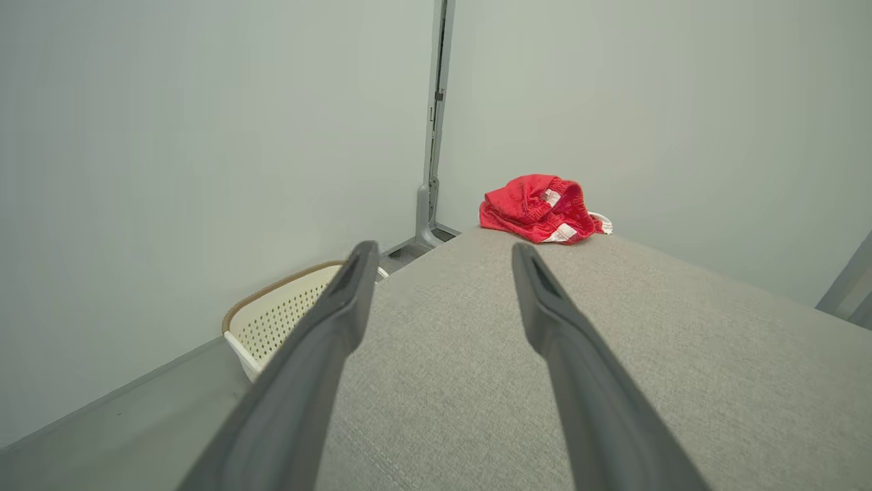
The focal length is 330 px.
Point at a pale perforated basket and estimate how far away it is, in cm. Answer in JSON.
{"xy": [261, 319], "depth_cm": 64.0}
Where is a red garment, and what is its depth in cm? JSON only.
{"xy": [534, 209], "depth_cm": 50.1}
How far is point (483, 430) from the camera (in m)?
0.249
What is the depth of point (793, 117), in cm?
55.3
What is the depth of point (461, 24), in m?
0.868
